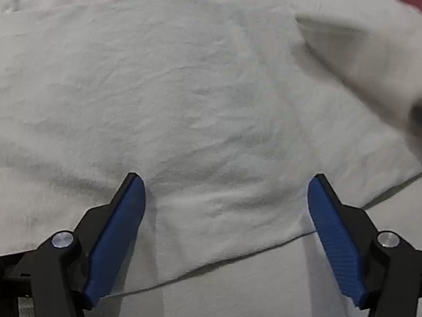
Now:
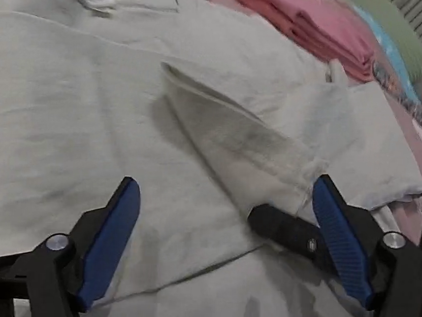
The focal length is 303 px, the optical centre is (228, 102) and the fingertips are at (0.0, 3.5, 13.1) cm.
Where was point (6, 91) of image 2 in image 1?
[164, 54]
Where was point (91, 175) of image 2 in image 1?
[264, 118]
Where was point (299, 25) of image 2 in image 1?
out of view
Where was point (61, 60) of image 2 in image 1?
[209, 25]
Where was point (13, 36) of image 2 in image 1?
[157, 10]
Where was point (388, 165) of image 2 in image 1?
out of view
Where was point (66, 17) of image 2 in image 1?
out of view
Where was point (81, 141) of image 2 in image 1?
[248, 90]
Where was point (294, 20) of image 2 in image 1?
out of view
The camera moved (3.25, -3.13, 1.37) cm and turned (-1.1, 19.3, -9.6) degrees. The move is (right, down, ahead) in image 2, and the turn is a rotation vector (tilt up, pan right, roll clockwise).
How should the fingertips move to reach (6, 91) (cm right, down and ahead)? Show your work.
Match in image 1: (164, 54)
Lens distortion: large, but it mostly cancels out here
With the camera's turn undone = (164, 54) rotated by (1.1, -19.3, 9.6) degrees = (56, 20)
Shift in y = 20 − 91 = -71 px
Pixels from centre = 20 − 102 = -82 px
Depth = (focal length × move down − pixels from centre × move ahead) / shift = (303 × (-3.13) − (-82) × 1.37) / (-71) = (-948.39 − (-112.34)) / (-71) = -836.05 / (-71) = 11.8 cm
Right of the camera ≈ -10.8 cm
Down from the camera ≈ -0.6 cm
From the fingertips = (right, down, depth) − fingertips = (-10.8, -0.6, 11.8) − (0.0, 3.5, 13.1) = (-10.8, -4.1, -1.3) cm
Is that point where the fingertips would close? no
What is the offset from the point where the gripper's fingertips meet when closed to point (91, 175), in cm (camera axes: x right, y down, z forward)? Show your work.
Match in image 1: (264, 118)
Lens distortion: too large to triangulate
Depth by eye ≈ 13.0 cm
Right of the camera ≈ -6.5 cm
Down from the camera ≈ 3.5 cm
From the fingertips = (right, down, depth) − fingertips = (-6.5, 3.5, 13.0) − (0.0, 3.5, 13.1) = (-6.5, 0.0, -0.1) cm
Is that point where the fingertips would close? no
